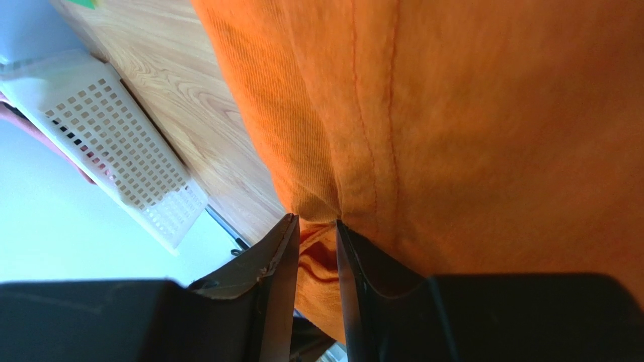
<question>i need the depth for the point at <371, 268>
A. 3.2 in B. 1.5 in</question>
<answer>A</answer>
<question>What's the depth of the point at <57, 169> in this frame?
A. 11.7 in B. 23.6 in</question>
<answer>B</answer>
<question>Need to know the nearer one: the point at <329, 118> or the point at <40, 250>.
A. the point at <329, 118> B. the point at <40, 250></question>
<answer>A</answer>
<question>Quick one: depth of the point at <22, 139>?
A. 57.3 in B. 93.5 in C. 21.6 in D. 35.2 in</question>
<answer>C</answer>
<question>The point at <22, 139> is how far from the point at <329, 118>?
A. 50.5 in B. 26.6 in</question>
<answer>B</answer>
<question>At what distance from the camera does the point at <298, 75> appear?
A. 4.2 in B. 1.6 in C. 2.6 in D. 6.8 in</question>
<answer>A</answer>
